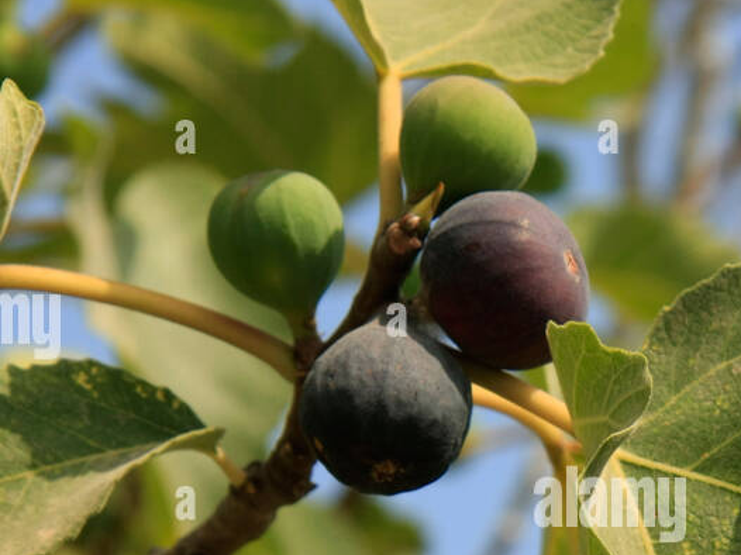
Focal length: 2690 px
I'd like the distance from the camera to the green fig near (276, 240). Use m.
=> 0.599 m
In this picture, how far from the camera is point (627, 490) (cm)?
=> 59.1 cm
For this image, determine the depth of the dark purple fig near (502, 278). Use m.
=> 0.574 m
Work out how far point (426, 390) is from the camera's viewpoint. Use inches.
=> 22.0 in
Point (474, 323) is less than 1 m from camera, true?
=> Yes
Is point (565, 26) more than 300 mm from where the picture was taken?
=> Yes
